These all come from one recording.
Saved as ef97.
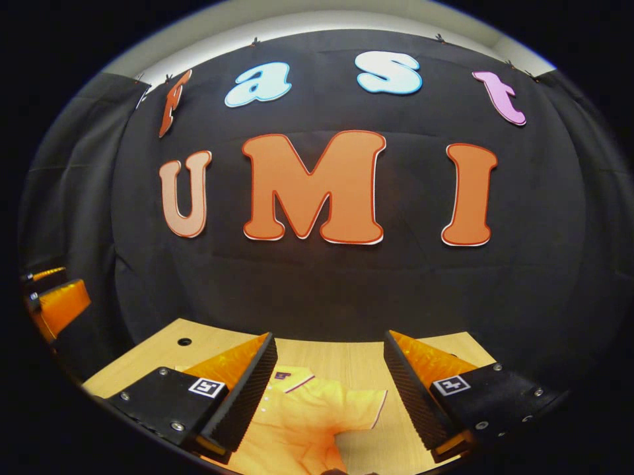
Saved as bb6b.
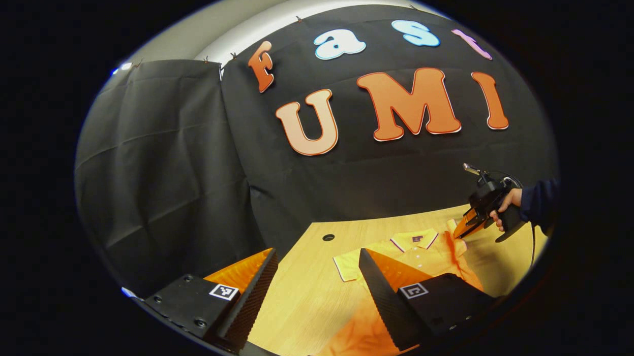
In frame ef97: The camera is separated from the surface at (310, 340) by 0.582 meters.
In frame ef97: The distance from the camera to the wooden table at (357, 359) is 0.464 meters.
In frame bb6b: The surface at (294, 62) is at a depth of 0.631 meters.
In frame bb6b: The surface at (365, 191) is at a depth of 0.742 meters.
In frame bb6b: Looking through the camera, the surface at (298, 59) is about 0.619 meters away.
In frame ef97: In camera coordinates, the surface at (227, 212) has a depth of 0.525 meters.
